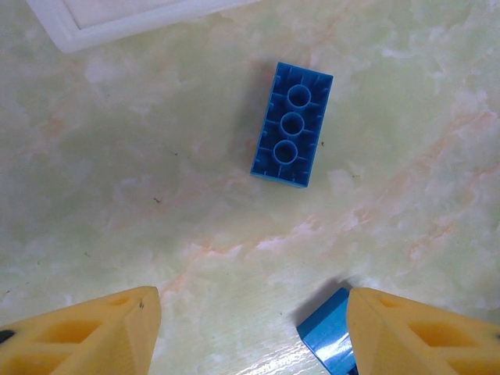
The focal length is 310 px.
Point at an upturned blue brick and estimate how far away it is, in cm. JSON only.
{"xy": [293, 125], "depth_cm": 17.3}
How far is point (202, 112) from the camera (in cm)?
19.0
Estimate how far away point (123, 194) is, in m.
0.186
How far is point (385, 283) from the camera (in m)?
0.188
